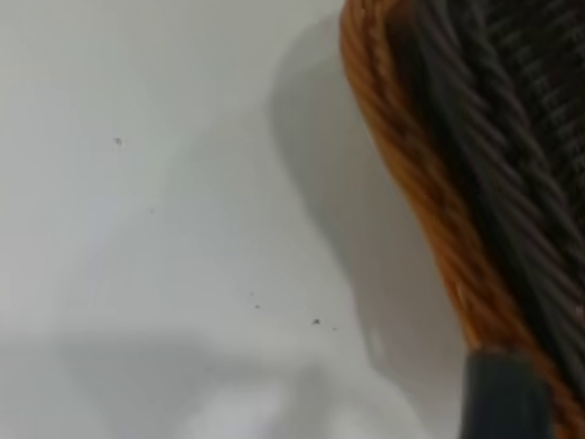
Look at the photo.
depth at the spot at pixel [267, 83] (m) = 0.429
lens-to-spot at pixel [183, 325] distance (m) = 0.409
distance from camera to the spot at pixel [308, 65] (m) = 0.433
